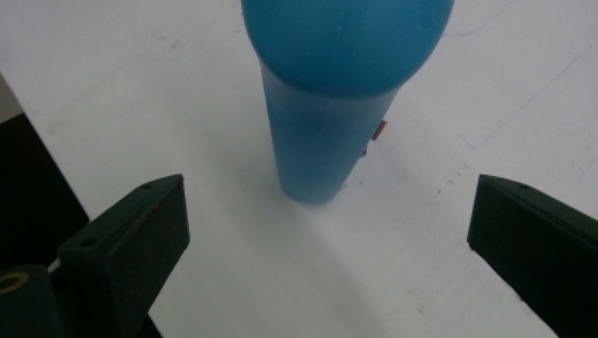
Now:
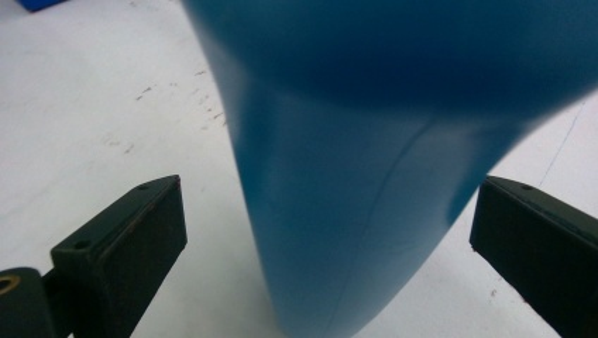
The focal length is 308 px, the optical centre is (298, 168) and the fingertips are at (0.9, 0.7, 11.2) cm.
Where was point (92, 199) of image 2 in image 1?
[148, 84]
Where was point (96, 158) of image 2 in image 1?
[148, 49]
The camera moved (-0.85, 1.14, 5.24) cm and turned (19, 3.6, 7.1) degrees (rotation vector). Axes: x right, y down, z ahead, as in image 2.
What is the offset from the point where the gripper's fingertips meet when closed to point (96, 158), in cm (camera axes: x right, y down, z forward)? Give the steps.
In image 1: (148, 49)
Lens distortion: small
With the camera's turn undone = (148, 49) rotated by (-19, -3.6, -7.1) degrees = (126, 174)
Disparity in x = 126 − 96 = 30 px
Pixels from centre = 126 − 298 = -172 px
Depth = (focal length × move right − pixels from centre × move ahead) ÷ disparity = (308 × (-0.85) − (-172) × 5.24) ÷ 30 = (-261.8 − (-901.28)) ÷ 30 = 639.48 ÷ 30 = 21.3 cm
Right of the camera = (x − centre x) × depth ÷ focal length = (96 − 298) × 21.3 ÷ 308 = -14.0 cm
Down from the camera = (y − centre y) × depth ÷ focal length = (158 − 168) × 21.3 ÷ 308 = -0.7 cm
From the fingertips = (right, down, depth) − fingertips = (-14.0, -0.7, 21.3) − (0.9, 0.7, 11.2) = (-14.9, -1.4, 10.1) cm
If I closed now, would that point be between the fingertips? no
